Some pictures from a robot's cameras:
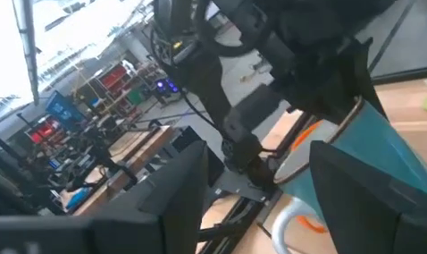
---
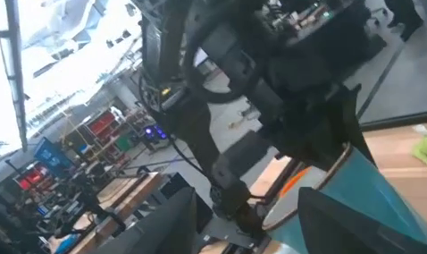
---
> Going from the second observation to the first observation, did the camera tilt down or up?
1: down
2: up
1
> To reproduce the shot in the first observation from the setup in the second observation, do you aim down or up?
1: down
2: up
1
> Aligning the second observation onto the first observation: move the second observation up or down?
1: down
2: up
2
